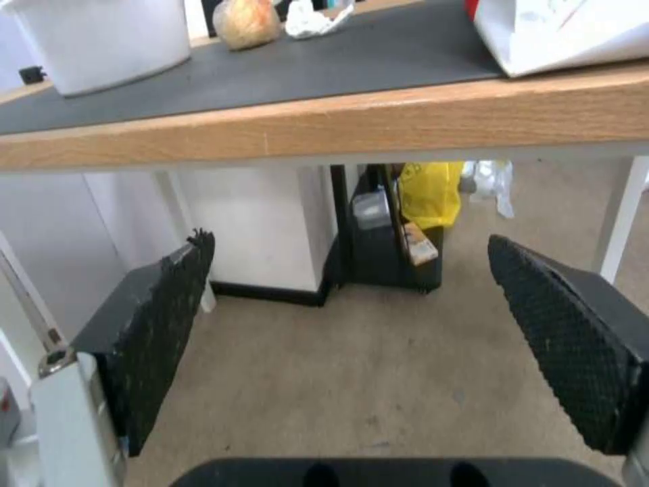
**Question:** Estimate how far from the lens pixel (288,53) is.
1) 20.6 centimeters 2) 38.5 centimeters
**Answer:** 2)

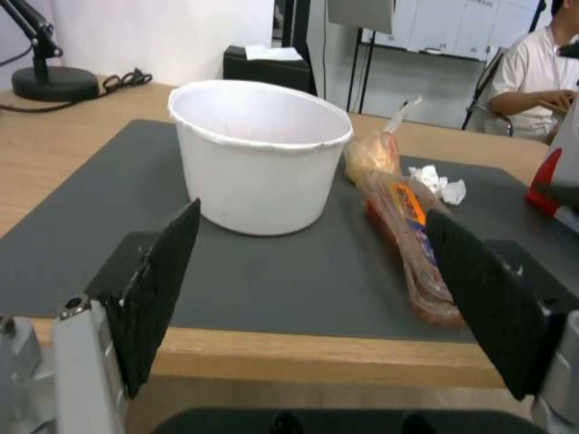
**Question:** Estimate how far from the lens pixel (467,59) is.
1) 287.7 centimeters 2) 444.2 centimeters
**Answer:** 1)

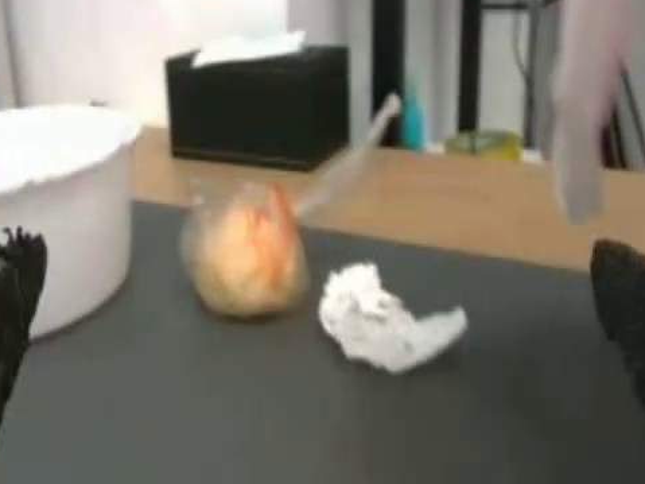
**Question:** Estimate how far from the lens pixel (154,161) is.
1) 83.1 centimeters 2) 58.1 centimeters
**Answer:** 1)

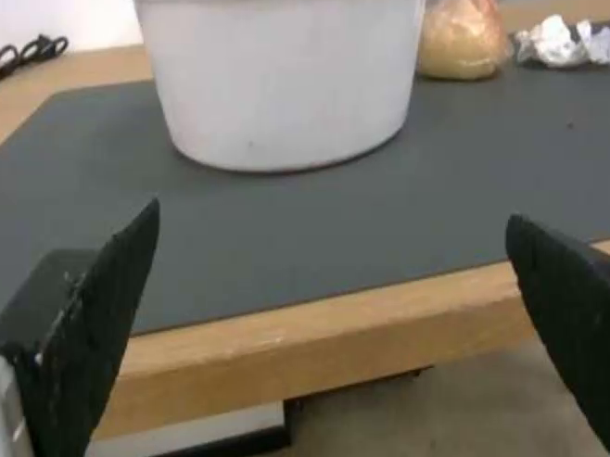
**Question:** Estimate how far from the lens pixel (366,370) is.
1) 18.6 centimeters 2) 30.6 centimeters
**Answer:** 1)

